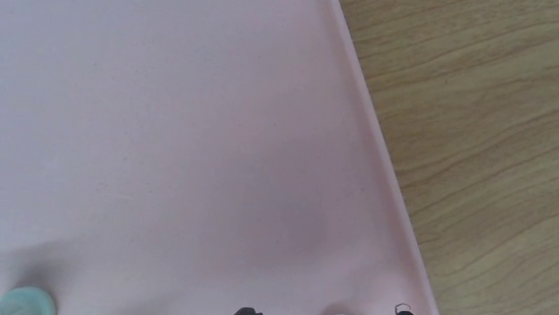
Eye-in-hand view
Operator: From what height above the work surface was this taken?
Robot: approx. 0.142 m
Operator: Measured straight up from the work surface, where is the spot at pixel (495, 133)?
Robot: approx. 0.000 m
